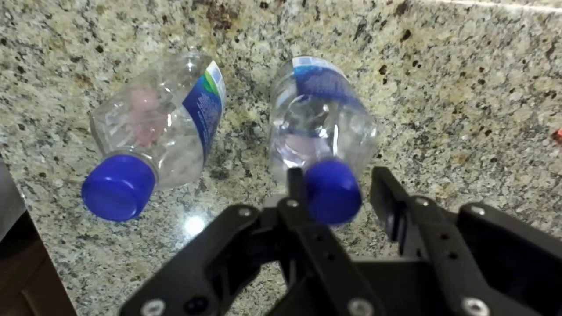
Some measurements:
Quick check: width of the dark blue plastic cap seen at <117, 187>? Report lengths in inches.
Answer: The dark blue plastic cap seen at <117, 187>: about 1.1 in.
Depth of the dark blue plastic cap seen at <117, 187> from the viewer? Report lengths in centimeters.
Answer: Around 15.3 cm.
